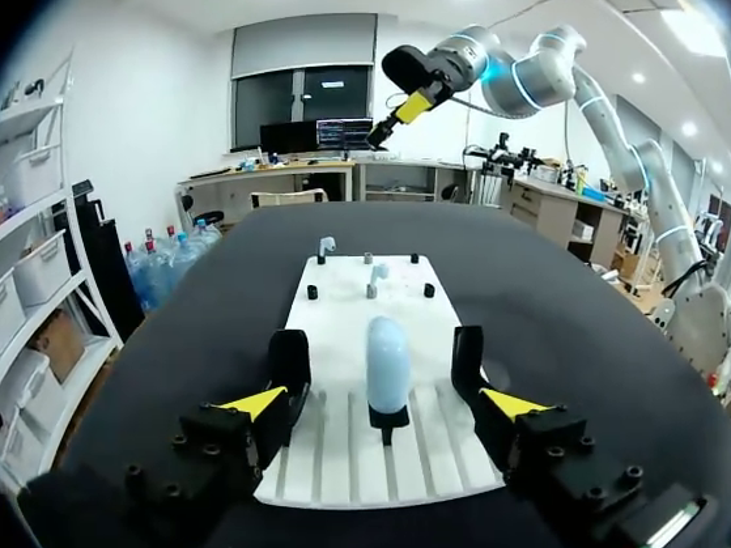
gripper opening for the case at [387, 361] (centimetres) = 2
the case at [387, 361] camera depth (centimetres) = 13
